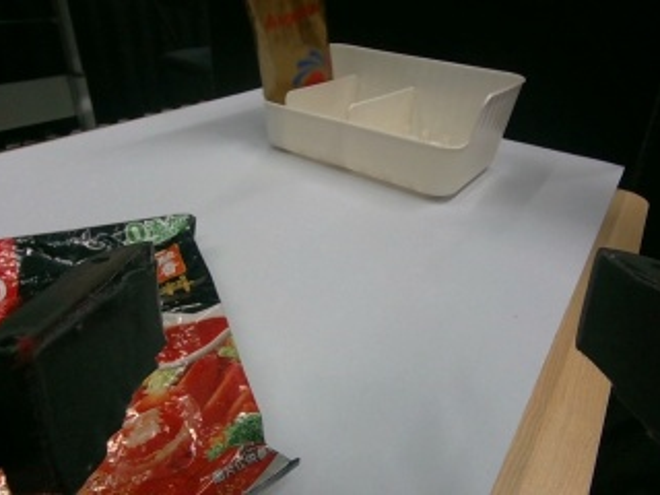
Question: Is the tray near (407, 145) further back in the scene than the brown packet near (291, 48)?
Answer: Nope

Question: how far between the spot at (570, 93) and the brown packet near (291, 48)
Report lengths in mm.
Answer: 502

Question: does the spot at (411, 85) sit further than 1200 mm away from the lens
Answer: Nope

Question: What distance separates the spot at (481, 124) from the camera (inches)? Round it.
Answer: 15

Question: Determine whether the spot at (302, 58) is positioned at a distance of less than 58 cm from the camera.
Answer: Yep

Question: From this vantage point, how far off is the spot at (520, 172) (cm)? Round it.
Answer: 47

